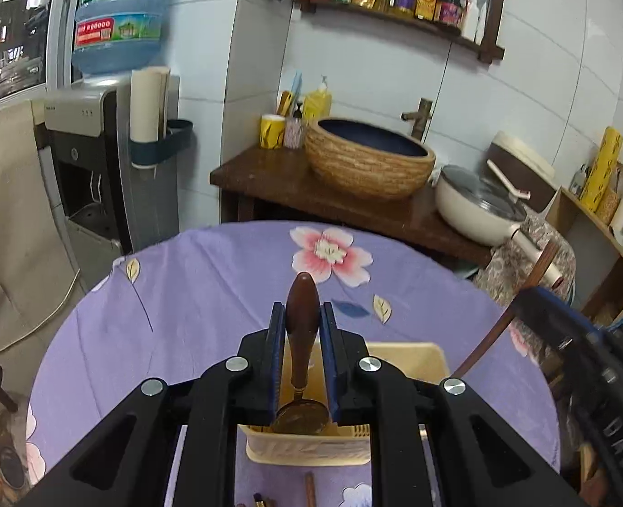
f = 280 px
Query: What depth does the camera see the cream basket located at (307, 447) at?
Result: 15.4 centimeters
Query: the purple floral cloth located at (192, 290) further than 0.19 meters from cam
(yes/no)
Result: Yes
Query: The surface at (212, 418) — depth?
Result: 5.8 centimeters
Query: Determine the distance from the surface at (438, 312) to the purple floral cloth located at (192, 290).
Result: 39.3 centimeters
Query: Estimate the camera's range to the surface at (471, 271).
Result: 69.3 centimeters
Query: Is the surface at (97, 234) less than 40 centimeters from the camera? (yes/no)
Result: No
